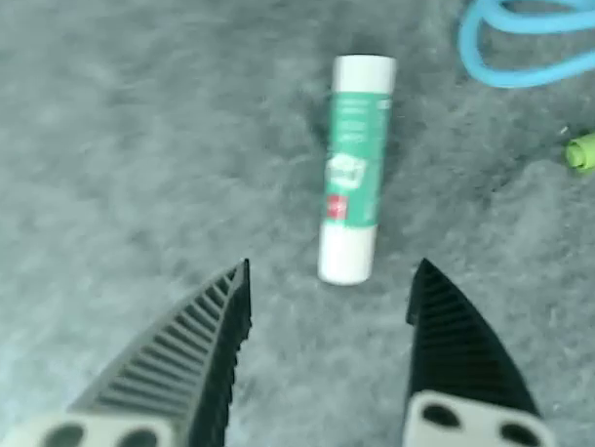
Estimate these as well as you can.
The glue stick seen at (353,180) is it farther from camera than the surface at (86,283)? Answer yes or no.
No

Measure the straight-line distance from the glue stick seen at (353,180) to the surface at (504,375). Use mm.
89 millimeters

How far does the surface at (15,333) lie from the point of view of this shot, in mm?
201 millimeters

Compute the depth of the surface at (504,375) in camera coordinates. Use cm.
8.5 centimeters

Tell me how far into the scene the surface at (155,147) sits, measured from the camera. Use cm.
17.9 centimeters

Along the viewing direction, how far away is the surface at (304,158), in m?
0.175 meters

